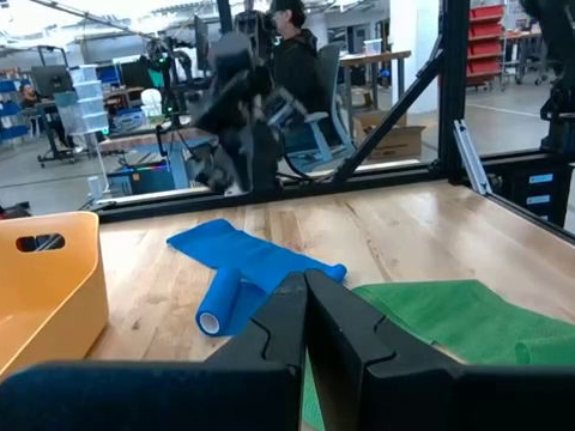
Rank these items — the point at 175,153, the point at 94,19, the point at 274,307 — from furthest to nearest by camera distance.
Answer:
the point at 94,19 → the point at 175,153 → the point at 274,307

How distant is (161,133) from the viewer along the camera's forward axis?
2.153 metres

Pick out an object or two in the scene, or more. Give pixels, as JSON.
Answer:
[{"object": "cardboard box", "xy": [392, 138]}]

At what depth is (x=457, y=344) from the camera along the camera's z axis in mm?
354

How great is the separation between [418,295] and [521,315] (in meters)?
0.094

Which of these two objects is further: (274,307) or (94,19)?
(94,19)

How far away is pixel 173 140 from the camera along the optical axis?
85.79 inches

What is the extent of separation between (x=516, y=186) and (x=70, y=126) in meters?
4.526

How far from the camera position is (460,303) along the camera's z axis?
0.404 metres

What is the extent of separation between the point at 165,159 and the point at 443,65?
186.5cm

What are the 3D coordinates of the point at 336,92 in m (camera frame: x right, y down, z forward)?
(0.308, -0.794, 2.533)

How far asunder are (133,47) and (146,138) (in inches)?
106.55

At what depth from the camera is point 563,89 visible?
76.0 cm

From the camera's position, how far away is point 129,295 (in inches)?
19.57

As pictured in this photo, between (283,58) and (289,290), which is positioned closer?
(289,290)

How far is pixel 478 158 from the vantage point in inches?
28.29

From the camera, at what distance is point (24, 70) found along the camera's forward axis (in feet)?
13.658

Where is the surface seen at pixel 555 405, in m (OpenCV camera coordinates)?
(0.024, 0.017, 0.036)
